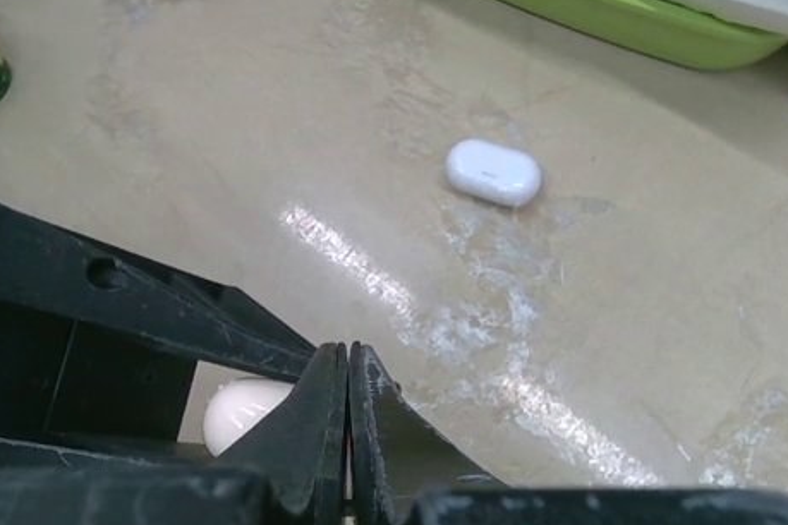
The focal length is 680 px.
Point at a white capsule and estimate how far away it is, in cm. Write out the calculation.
Location: (497, 172)
Endpoints: (449, 157), (540, 187)
Size in pixels = √((540 - 449)² + (187 - 157)²) = 96 px
Actual size ≈ 6.6 cm
Distance from the camera = focal length · actual size / size in pixels = 680 · 6.6 / 96 = 46.8 cm
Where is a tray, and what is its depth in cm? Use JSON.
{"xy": [663, 30], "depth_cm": 44.1}
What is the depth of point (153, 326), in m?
0.17
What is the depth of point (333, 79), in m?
0.53
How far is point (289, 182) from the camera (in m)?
0.51
